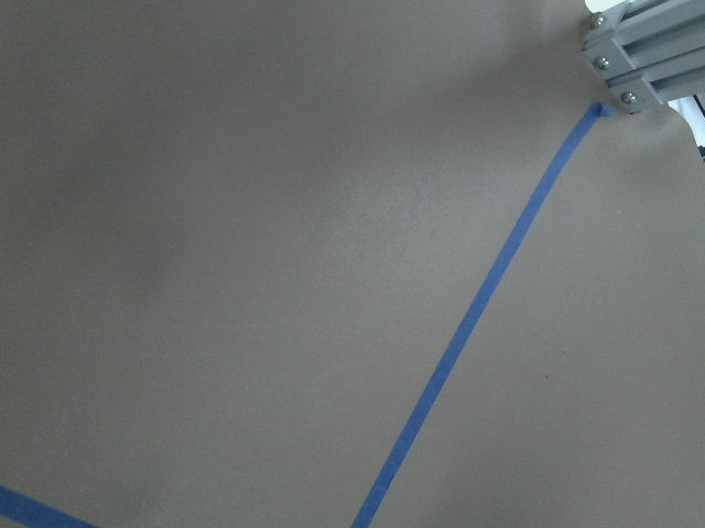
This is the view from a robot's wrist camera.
Q1. Say which is more distant from the camera: the point at (207, 189) or the point at (380, 223). Reply in plain English.
A1. The point at (380, 223) is the farther one.

Q2. How far is the point at (380, 223) from the point at (207, 189)? Reply in plain English.
A2. Somewhere around 3.6 inches.

Q3. Less than 20 inches between the lens and the point at (508, 295)?
A3. Yes.

Q4. What's the depth of the point at (500, 114) in this frame? Reply in plain English.
A4. About 12.1 inches from the camera.

Q5. How far back from the lens is the point at (671, 487)? Reply in plain English.
A5. Around 15.1 inches.

